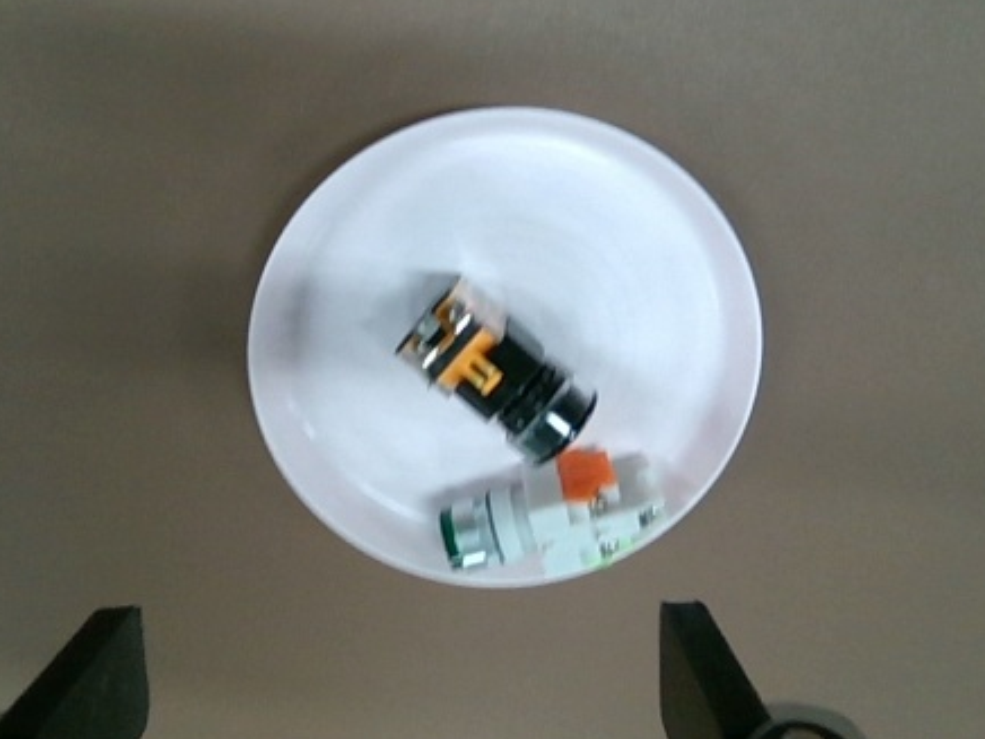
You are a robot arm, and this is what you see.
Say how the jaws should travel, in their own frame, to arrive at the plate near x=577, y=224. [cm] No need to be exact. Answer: Go 5 cm to the right, 7 cm up and 16 cm forward.
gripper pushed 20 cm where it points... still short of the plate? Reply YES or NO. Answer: NO
